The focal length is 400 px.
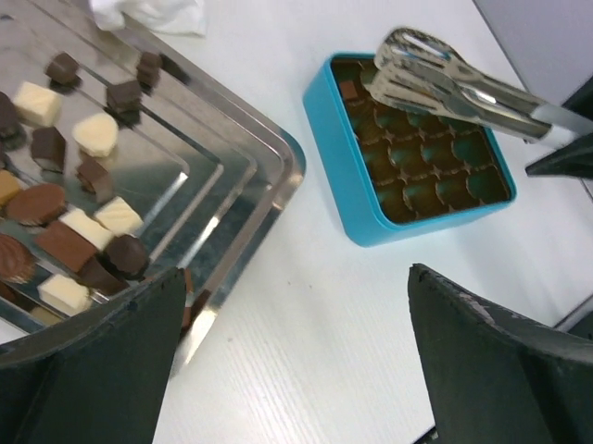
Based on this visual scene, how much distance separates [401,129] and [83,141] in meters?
0.29

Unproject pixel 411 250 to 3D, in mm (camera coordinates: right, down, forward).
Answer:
(120, 29, 415)

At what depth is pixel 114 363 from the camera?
0.09m

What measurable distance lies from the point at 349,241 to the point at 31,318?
0.865 ft

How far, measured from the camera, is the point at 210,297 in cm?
31.7

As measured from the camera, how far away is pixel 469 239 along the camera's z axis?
0.45 metres

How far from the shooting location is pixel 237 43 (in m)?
0.42

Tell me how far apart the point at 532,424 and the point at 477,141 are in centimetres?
41.8

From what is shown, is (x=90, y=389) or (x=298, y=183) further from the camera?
(x=298, y=183)

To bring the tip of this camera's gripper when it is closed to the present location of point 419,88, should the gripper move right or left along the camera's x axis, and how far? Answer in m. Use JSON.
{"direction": "right", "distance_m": 0.090}

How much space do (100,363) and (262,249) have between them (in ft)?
0.89

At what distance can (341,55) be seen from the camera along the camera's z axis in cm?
38.8

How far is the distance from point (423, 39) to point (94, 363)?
0.934 feet

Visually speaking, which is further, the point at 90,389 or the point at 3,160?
the point at 3,160

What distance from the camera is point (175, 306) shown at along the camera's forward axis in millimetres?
135

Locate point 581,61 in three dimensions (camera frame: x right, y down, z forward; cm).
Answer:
(42.9, -24.2, 59.2)

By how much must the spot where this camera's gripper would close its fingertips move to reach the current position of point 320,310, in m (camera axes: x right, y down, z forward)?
(0.021, 0.060, 0.206)

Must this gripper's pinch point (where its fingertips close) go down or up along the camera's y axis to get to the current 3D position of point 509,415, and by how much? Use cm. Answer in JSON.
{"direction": "down", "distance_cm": 1.9}

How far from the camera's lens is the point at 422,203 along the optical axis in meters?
0.38

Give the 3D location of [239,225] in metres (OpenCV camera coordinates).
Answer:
(-0.050, 0.003, 0.351)

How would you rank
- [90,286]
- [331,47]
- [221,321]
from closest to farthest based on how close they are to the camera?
1. [90,286]
2. [221,321]
3. [331,47]

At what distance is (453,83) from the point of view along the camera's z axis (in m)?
0.28

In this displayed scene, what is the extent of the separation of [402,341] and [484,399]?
0.30 metres

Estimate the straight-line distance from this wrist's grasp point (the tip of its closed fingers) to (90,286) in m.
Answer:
0.19

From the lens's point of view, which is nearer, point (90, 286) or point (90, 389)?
point (90, 389)

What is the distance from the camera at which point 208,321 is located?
0.31m

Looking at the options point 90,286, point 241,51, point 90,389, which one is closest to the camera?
point 90,389
